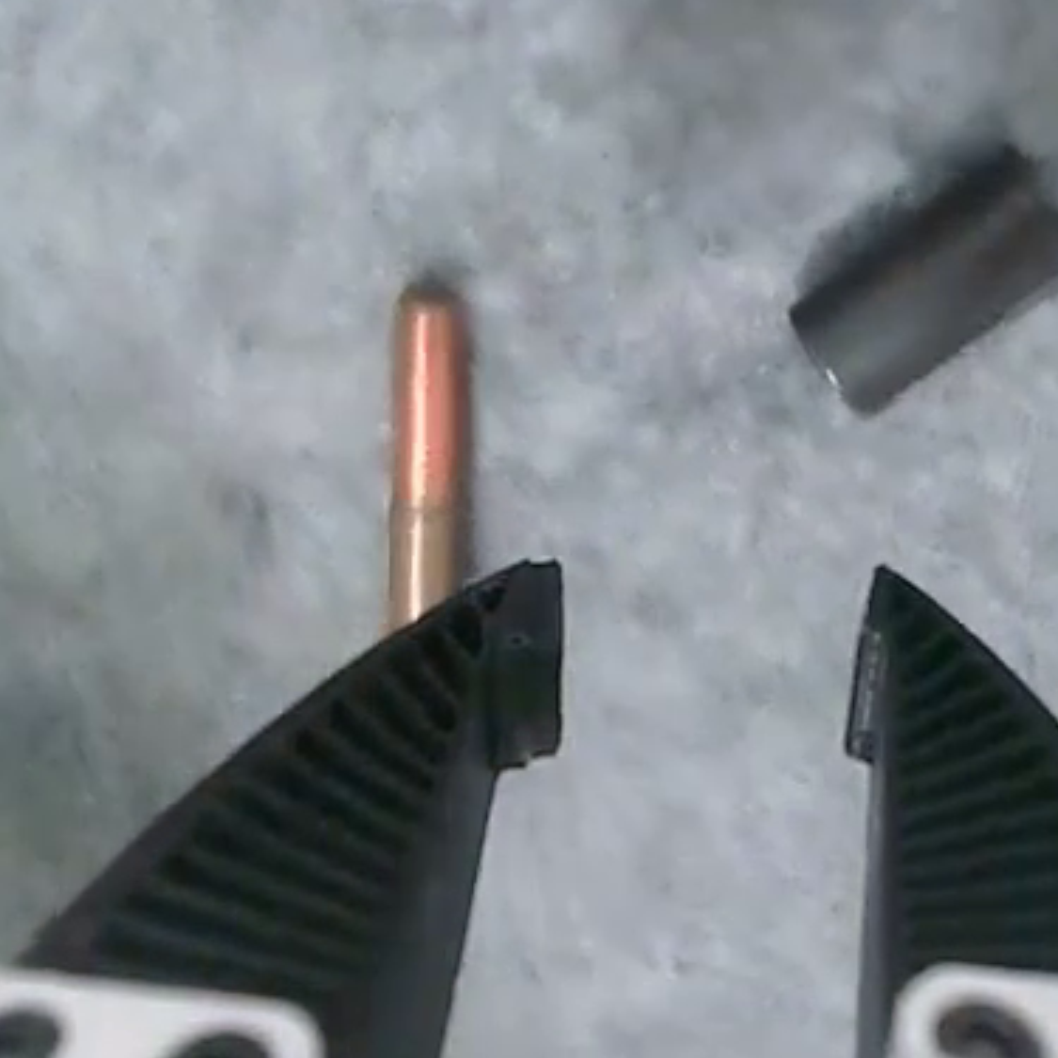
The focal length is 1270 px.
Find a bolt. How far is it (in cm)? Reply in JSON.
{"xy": [424, 455], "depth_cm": 17.0}
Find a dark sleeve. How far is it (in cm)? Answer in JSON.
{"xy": [943, 277], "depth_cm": 15.1}
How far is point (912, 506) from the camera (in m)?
0.179
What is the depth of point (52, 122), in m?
0.165
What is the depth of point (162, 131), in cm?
16.5
